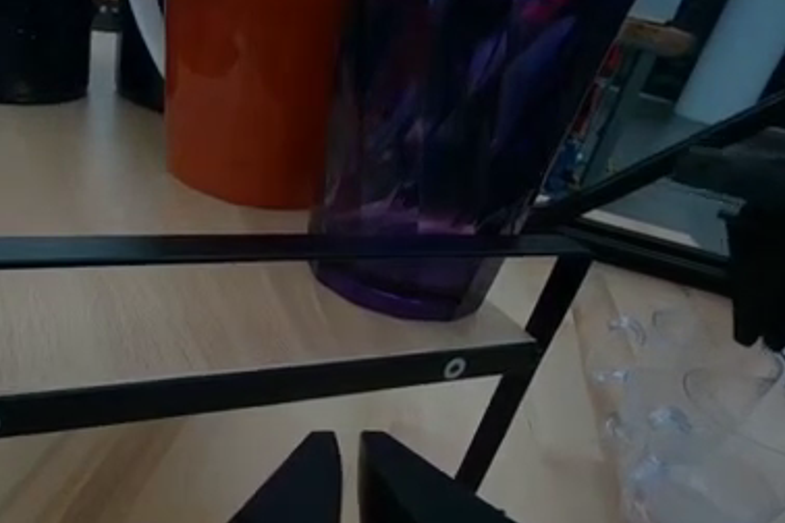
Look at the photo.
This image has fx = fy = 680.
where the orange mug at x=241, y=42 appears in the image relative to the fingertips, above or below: Above.
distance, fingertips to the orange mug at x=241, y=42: 19.1 cm.
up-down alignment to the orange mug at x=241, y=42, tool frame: 7.9 cm up.
